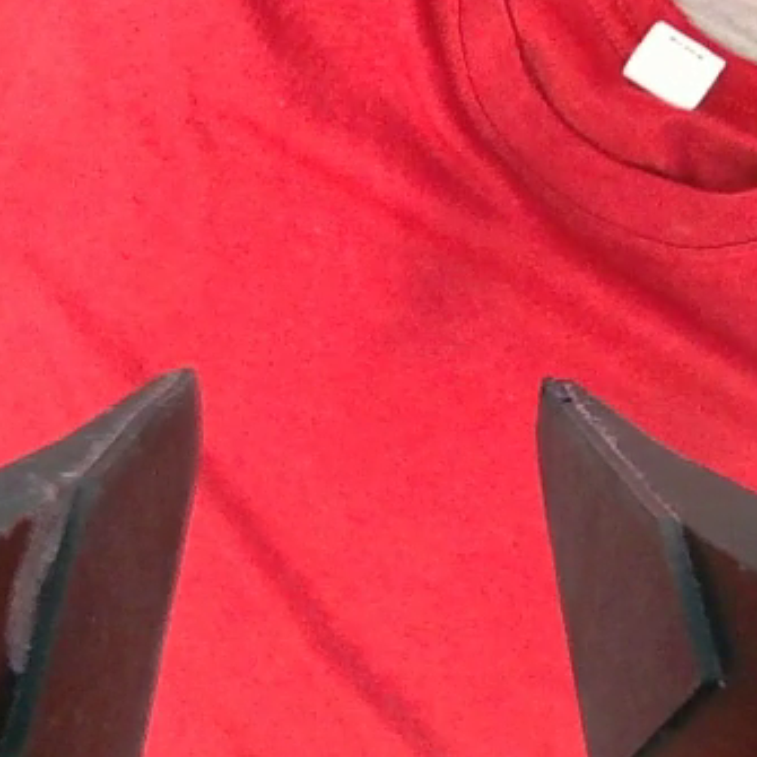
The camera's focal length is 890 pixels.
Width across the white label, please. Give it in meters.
0.026 meters
